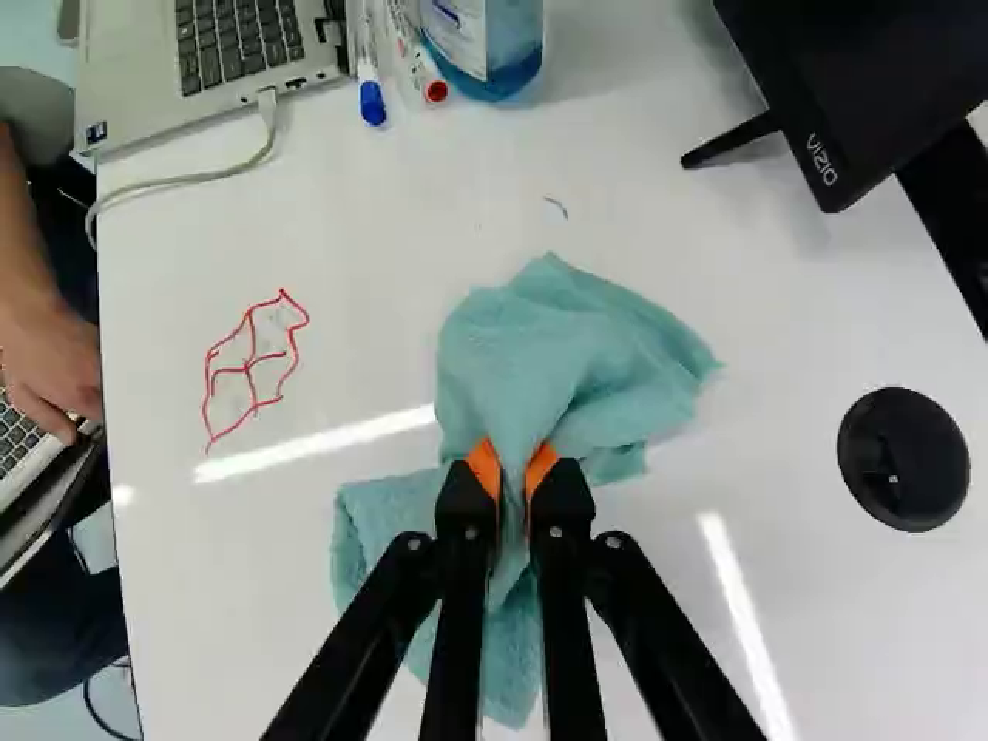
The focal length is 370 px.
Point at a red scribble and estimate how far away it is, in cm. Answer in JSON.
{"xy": [252, 371], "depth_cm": 25.2}
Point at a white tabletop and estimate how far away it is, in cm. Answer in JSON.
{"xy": [201, 618], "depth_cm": 22.1}
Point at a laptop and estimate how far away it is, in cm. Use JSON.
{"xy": [207, 56], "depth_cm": 28.7}
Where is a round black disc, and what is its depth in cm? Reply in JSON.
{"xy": [903, 459], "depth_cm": 22.8}
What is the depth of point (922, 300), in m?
0.25
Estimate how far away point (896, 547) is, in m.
0.22
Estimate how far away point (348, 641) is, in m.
0.09
